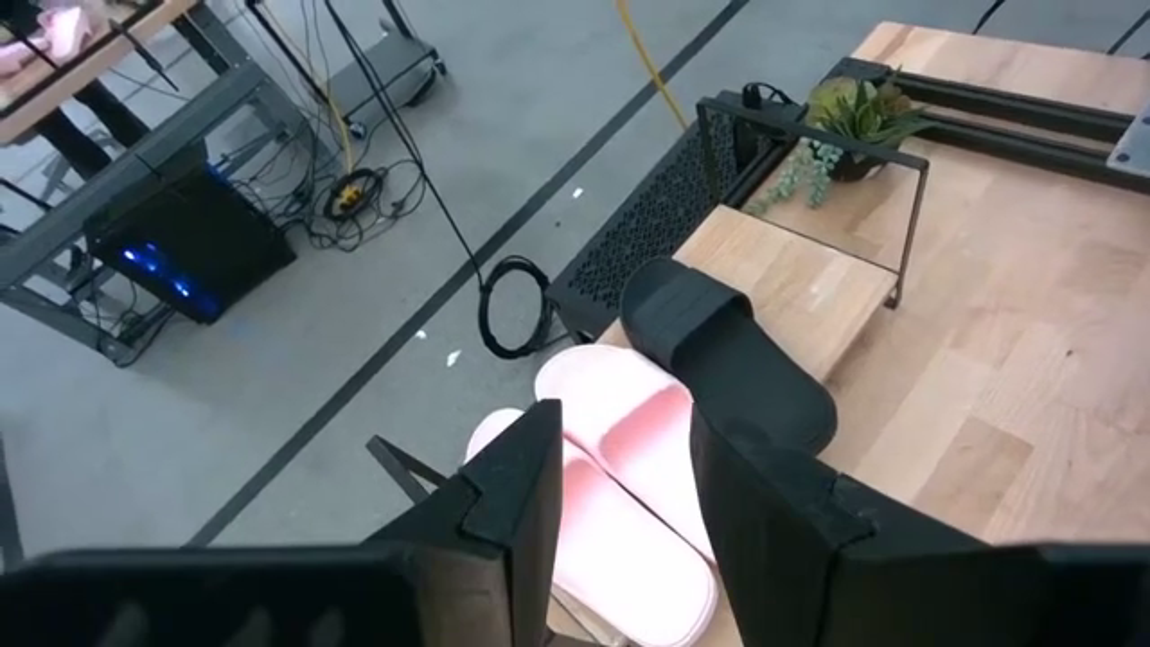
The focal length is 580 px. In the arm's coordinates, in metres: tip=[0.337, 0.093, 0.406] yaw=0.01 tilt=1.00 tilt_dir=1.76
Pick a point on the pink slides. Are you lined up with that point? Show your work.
Pink slides: pixel (611, 486)
Where the gripper would land if lowered straight down: below the image
Gap right in the image ≈ -0.077 m
Gap up in the image ≈ 0.121 m
Image right, in the arm's axes = (cos(yaw), sin(yaw)) = (cos(0.01), sin(0.01)) = (1.000, 0.010)
Image up, in the arm's axes = (-sin(yaw), cos(yaw)) = (-0.010, 1.000)
Move = gap right × image right + gap up × image up = -0.077 × (1.000, 0.010) + 0.121 × (-0.010, 1.000) = (-0.078, 0.120) m
New position = tip + move = (0.337, 0.093) + (-0.078, 0.120) = (0.259, 0.213) m
Length of the move = √((-0.078)² + 0.120²) = 0.143 m
Lined up (within 0.02 m)? 0.143 ≥ 0.02, so no
